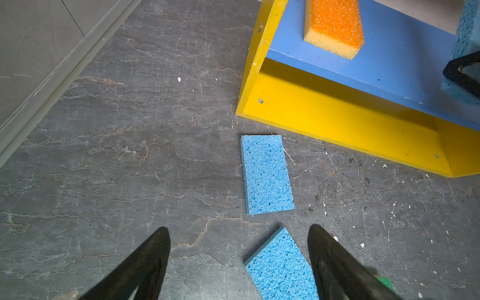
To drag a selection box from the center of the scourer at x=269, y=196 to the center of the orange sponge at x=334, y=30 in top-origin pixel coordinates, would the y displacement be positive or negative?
negative
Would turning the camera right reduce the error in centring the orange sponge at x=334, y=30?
yes
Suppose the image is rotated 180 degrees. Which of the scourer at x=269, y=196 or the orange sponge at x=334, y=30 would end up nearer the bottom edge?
the orange sponge
